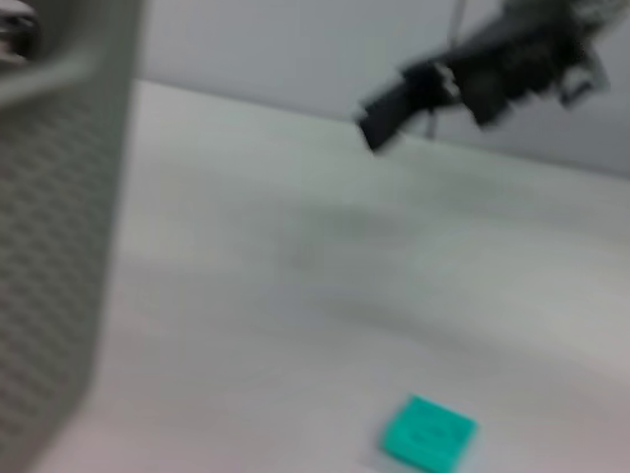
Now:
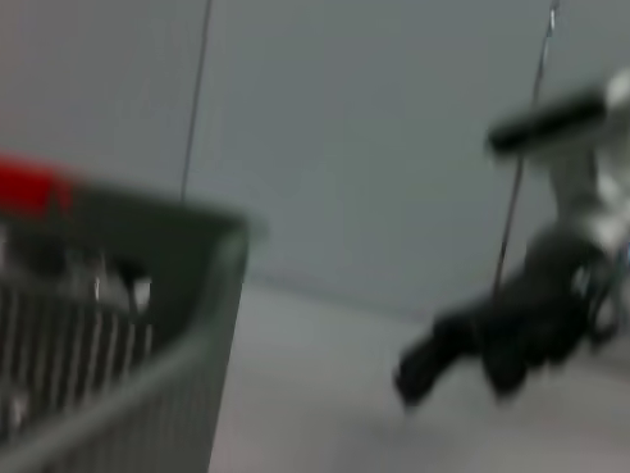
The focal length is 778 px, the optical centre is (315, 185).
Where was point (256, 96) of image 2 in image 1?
out of view
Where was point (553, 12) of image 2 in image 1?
out of view
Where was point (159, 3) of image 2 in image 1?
out of view
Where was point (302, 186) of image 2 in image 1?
out of view
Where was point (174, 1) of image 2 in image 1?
out of view
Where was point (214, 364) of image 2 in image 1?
[103, 90]
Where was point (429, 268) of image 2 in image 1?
[367, 55]
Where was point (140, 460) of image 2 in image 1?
[5, 183]
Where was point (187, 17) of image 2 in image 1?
out of view
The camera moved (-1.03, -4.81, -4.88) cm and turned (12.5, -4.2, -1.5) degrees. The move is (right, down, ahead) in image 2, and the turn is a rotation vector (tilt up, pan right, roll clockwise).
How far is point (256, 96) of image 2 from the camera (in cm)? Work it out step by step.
In image 1: out of view, so can't triangulate
Depth ≈ 91.3 cm
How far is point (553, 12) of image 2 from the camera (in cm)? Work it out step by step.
In image 1: out of view, so can't triangulate
Depth ≈ 80.6 cm
